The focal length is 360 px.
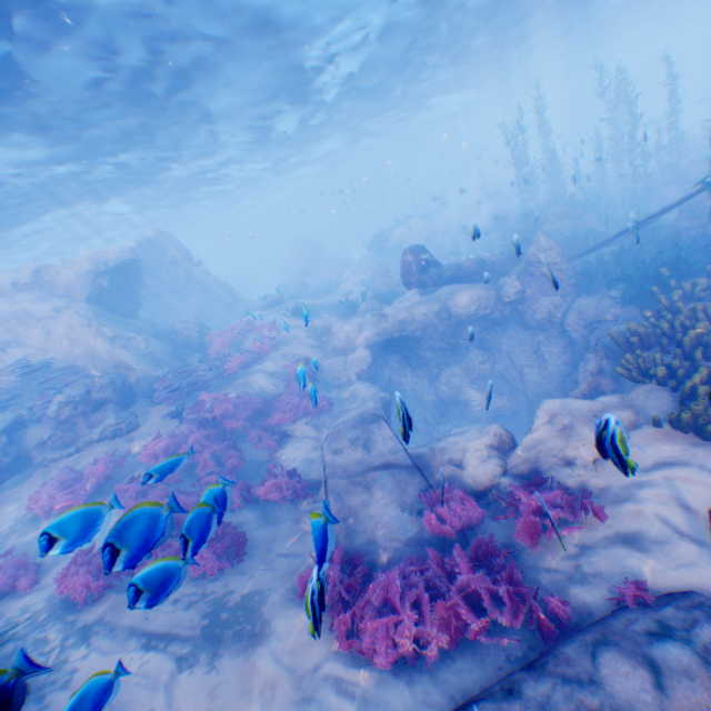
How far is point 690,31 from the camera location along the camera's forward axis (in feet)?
196

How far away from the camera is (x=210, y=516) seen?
297 cm

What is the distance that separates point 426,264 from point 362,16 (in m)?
10.7

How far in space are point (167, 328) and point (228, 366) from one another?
6.34m

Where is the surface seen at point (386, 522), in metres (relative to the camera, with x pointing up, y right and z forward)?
(-3.16, 0.58, 6.71)

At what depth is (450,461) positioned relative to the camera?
7.99m

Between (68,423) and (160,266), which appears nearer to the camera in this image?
(68,423)

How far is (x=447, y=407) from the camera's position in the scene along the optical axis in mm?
17250

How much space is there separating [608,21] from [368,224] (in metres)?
32.3

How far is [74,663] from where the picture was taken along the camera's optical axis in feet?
17.1

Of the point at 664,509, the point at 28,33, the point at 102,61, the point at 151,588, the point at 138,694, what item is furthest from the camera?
the point at 102,61

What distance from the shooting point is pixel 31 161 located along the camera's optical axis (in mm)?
15703

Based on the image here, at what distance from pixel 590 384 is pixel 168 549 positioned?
34.0ft

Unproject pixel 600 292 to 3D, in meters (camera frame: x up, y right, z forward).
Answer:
(2.23, 8.71, 12.64)

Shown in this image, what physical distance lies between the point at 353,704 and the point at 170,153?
85.0ft

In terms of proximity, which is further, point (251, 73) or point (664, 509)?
point (251, 73)

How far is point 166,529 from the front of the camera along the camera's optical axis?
132 inches

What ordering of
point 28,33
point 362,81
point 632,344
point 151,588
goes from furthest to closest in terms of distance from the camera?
point 362,81 → point 28,33 → point 632,344 → point 151,588

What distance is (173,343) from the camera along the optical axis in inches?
765

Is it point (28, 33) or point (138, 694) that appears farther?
point (28, 33)

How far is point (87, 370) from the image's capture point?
559 inches

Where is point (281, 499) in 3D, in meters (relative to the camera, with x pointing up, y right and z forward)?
(-3.74, -1.92, 9.24)

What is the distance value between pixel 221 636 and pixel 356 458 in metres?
3.93
